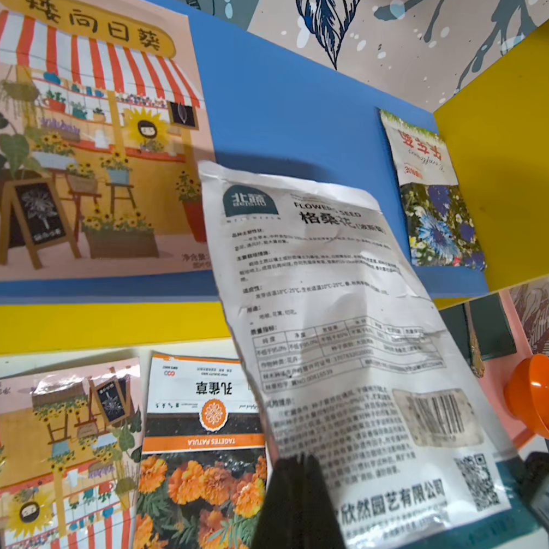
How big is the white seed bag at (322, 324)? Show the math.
Actual span ≈ 16.0 cm
Opposite edges: (238, 171), (437, 531)
Apparent span = √((437 − 238)² + (531 − 171)²) = 411 px
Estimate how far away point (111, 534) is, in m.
0.253
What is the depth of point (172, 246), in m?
0.192
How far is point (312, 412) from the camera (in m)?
0.114
